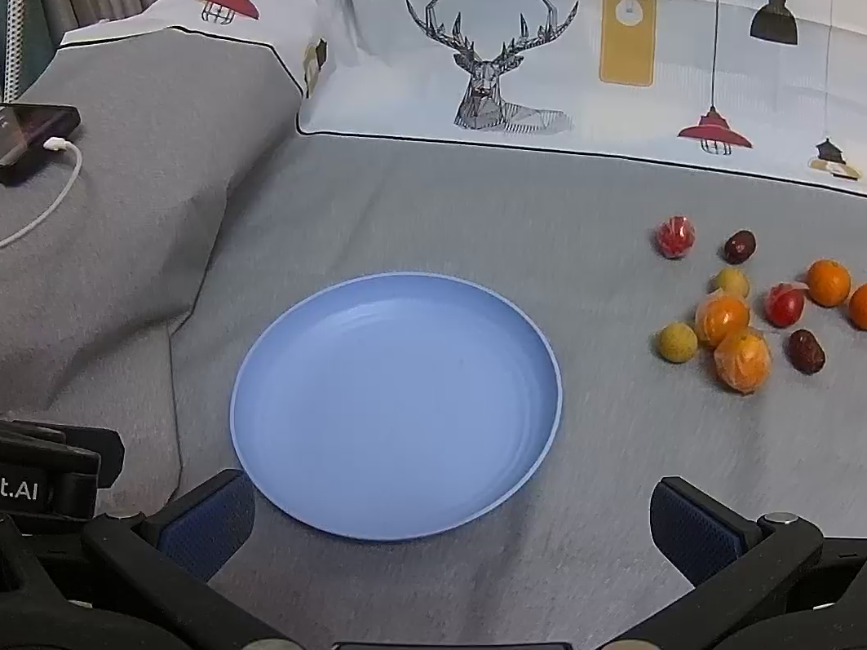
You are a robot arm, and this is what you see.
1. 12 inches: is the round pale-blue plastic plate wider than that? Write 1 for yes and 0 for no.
0
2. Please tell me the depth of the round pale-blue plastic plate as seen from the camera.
14.9 inches
